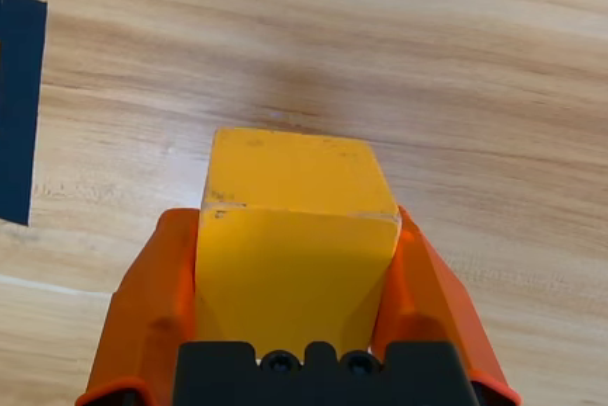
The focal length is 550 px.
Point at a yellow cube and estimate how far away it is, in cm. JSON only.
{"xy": [299, 229], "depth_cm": 11.9}
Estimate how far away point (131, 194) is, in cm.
25.2
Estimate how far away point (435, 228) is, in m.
0.25
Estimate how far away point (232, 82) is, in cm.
23.8
